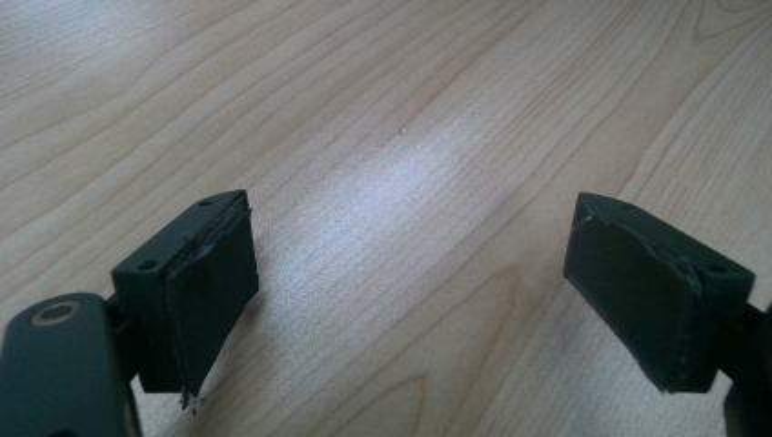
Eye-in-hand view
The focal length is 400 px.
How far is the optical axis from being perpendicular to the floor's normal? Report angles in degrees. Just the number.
64
